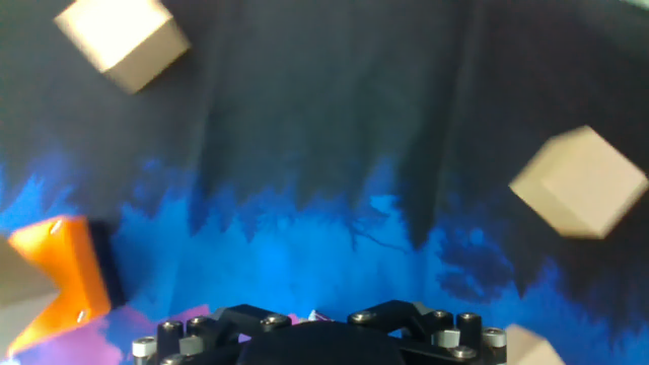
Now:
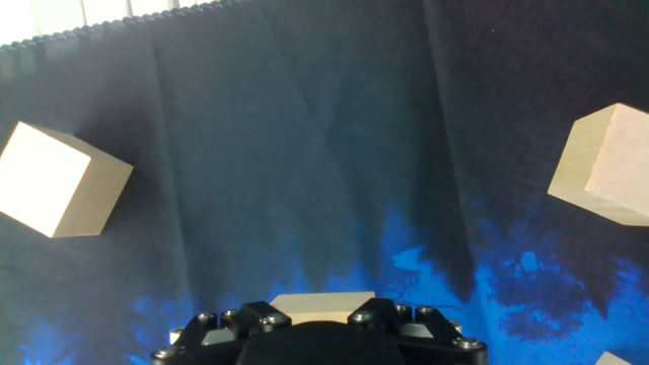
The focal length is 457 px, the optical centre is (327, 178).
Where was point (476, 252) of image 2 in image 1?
[438, 215]
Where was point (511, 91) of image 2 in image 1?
[510, 99]
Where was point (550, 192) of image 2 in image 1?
[511, 186]
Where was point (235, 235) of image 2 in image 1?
[250, 134]
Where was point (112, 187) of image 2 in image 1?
[163, 55]
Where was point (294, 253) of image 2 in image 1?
[293, 166]
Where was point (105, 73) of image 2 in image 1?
out of view
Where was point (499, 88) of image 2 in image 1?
[501, 94]
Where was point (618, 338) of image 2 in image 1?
[525, 315]
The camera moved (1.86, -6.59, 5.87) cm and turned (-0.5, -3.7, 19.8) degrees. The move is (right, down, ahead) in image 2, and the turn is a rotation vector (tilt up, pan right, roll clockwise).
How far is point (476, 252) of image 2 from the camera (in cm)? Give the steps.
Match in image 1: (438, 215)
Lens distortion: small
Corrected for the turn = (438, 215) rotated by (0.5, 3.7, -19.8) degrees = (475, 166)
Disparity in y = 166 - 252 = -86 px
Pixels from centre = 166 - 178 = -12 px
Depth = (focal length × move down - pixels from centre × move ahead) / disparity = (457 × (-6.59) - (-12) × 5.87) / (-86) = (-3011.63 - (-70.44)) / (-86) = -2941.19 / (-86) = 34.2 cm
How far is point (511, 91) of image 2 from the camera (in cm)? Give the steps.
Match in image 1: (510, 99)
Lens distortion: small
Corrected for the turn = (510, 99) rotated by (0.5, 3.7, -19.8) degrees = (505, 29)
Disparity in y = 29 - 91 = -62 px
Pixels from centre = 29 - 178 = -149 px
Depth = (focal length × move down - pixels from centre × move ahead) / disparity = (457 × (-6.59) - (-149) × 5.87) / (-62) = (-3011.63 - (-874.63)) / (-62) = -2137 / (-62) = 34.5 cm
